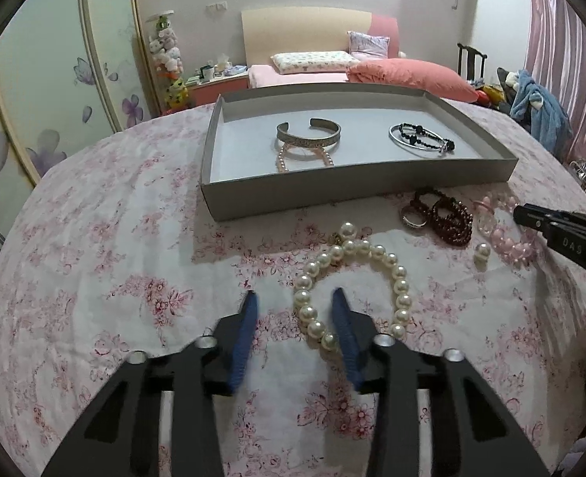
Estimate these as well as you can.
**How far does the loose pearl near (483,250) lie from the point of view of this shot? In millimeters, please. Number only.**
132

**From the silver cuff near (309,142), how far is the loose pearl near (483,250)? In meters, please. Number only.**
0.173

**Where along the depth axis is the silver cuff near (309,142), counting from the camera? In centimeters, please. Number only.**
20.7

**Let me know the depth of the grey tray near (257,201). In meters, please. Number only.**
0.157

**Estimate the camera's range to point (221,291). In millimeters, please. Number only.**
133

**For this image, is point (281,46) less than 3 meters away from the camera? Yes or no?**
Yes

